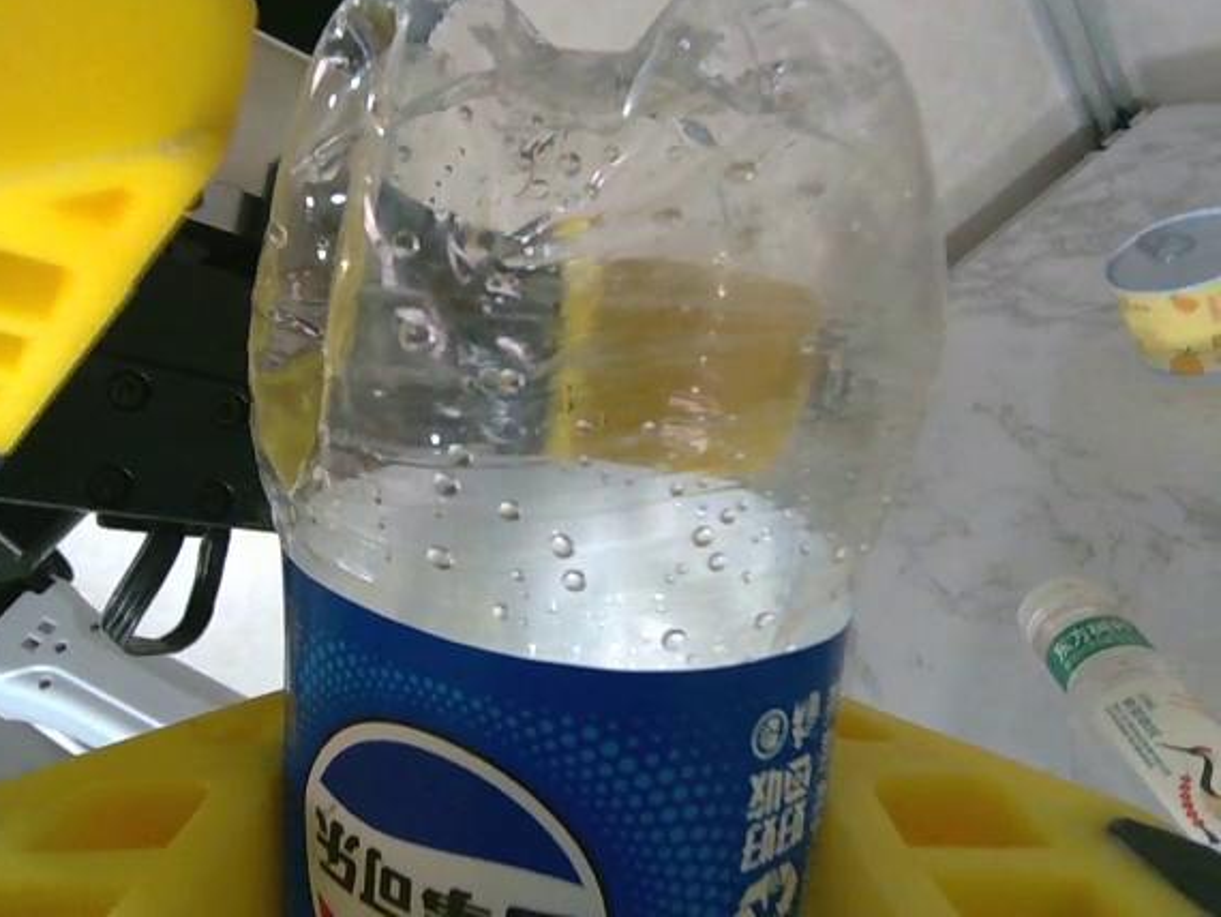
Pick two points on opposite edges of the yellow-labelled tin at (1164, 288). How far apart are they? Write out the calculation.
Actual size ≈ 8.6 cm
Endpoints: (1164, 221), (1164, 369)
Size in pixels = 369 − 221 = 148 px
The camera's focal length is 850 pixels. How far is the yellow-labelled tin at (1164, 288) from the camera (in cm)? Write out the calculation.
Distance = focal length × actual size / size in pixels = 850 × 8.6 / 148 = 49.4 cm
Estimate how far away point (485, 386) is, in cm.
6.6
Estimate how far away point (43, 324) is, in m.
0.074
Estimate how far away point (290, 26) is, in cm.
15.5
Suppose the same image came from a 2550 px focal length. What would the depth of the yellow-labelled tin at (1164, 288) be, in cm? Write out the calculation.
Distance = focal length × actual size / size in pixels = 2550 × 8.6 / 148 = 148.2 cm
